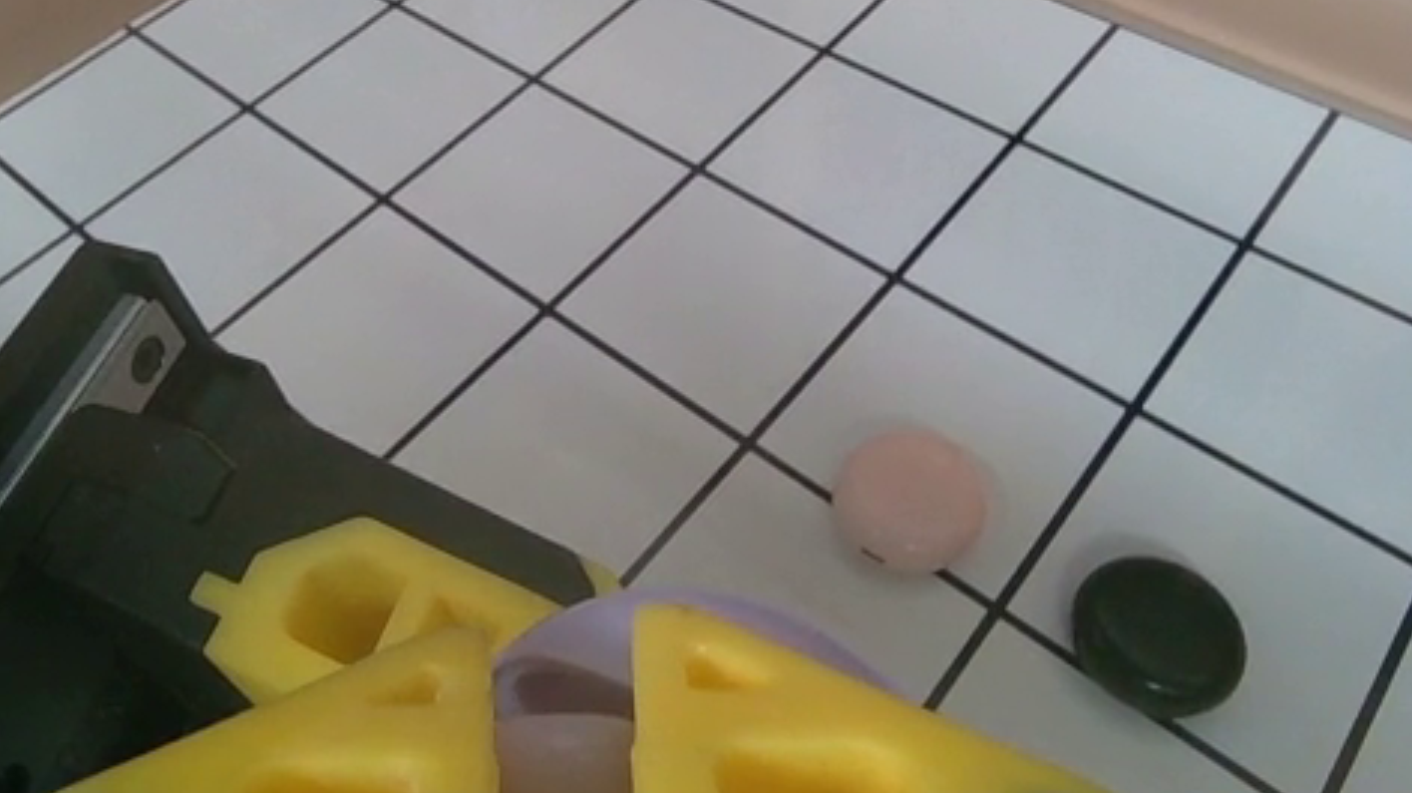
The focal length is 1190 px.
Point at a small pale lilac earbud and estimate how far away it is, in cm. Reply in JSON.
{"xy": [566, 791], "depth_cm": 9.2}
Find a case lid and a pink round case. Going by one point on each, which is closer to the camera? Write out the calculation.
Case lid: pixel (593, 647), depth ≈ 10.0 cm
Pink round case: pixel (907, 498), depth ≈ 39.4 cm
Compare the depths: 10.0 < 39.4
Answer: case lid
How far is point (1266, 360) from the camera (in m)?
0.438
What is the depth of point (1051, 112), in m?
0.531
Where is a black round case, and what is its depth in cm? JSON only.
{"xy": [1159, 635], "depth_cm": 35.5}
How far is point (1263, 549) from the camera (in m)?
0.391
